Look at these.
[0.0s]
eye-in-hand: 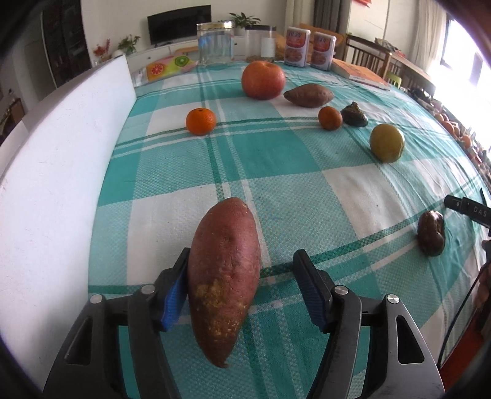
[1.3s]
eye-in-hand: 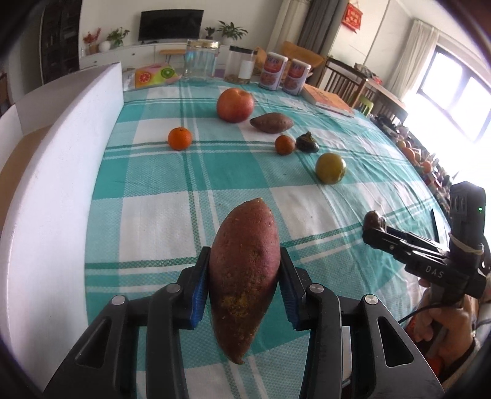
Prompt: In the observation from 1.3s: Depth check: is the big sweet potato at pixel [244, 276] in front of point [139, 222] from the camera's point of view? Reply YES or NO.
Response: YES

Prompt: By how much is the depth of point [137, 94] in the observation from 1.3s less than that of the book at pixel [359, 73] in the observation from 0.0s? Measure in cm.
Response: 5.5 cm

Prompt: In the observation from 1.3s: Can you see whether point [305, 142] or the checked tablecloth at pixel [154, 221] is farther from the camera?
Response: Point [305, 142]

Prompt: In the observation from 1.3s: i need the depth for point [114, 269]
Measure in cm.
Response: 13.6 cm

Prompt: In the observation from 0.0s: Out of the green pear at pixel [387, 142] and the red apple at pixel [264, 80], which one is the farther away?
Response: The red apple

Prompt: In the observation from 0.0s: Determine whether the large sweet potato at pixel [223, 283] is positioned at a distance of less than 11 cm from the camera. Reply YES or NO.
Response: YES

